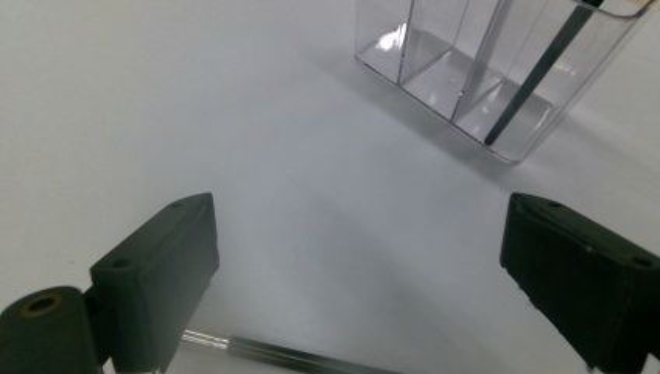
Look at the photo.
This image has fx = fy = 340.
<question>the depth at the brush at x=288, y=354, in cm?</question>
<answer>13cm</answer>
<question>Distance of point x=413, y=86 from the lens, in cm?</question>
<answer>20cm</answer>
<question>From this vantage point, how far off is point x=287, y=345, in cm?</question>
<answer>14cm</answer>
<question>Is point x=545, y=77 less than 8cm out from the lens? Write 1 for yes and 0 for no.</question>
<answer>0</answer>
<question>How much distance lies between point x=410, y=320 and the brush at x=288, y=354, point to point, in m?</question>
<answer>0.05m</answer>
